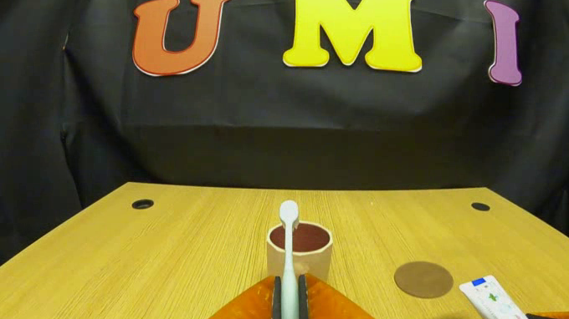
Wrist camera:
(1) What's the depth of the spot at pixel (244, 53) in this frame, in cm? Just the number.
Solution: 57.6
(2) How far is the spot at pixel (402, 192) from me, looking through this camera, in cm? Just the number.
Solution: 61.1
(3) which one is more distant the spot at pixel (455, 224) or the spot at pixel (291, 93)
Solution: spot at pixel (291, 93)
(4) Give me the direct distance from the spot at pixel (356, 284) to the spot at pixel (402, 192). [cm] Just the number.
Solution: 37.4
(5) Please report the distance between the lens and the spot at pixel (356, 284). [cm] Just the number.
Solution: 30.7
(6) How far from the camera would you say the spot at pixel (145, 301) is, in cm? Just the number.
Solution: 25.4
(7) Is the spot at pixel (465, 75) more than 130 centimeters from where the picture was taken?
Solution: No
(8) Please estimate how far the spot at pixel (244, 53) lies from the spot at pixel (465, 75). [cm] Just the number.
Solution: 54.8
